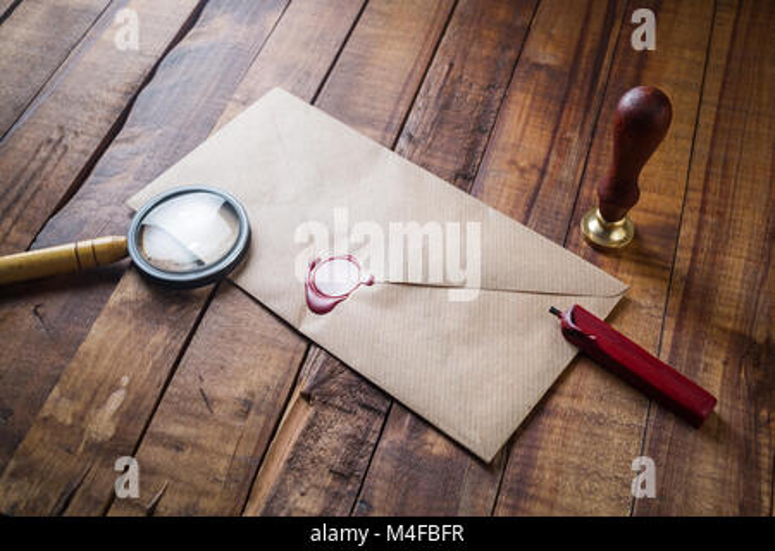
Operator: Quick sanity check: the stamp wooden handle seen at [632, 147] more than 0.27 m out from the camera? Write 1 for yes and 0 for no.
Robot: 1
